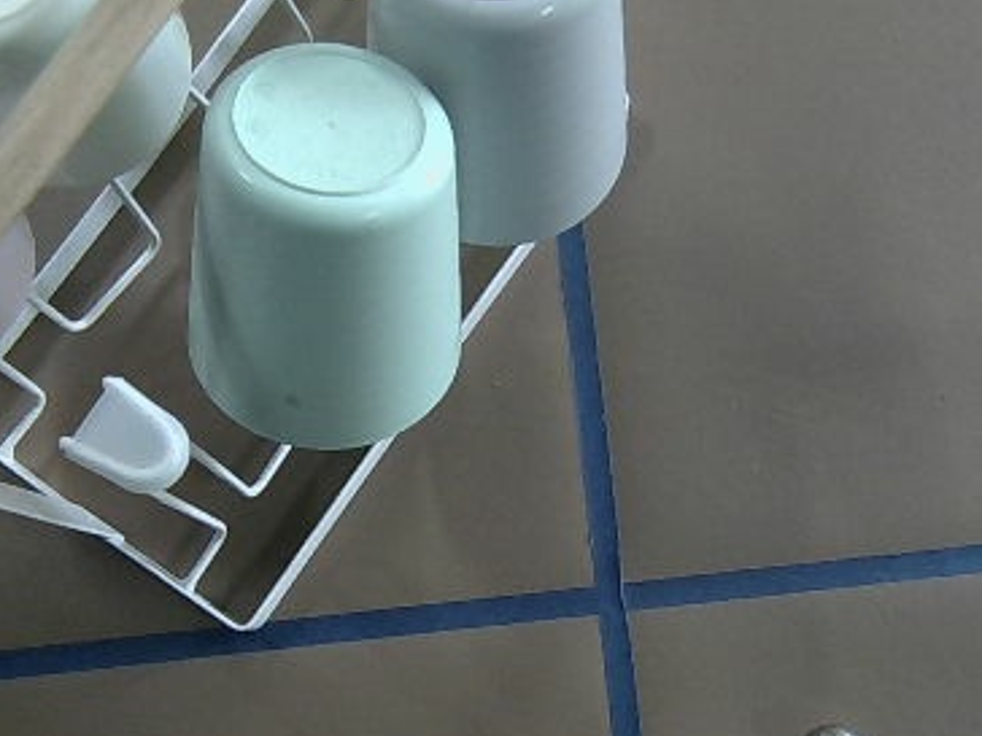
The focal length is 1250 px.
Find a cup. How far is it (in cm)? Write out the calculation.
Pixel: (325, 254)
Edge pixels: (325, 44), (325, 448)
Size in pixels = 448 − 44 = 404 px
Physical size ≈ 10.0 cm
Depth = focal length × physical size ÷ size in pixels = 1250 × 10.0 ÷ 404 = 30.9 cm
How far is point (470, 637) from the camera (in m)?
0.426
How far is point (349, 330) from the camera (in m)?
0.302
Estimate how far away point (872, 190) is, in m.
0.440
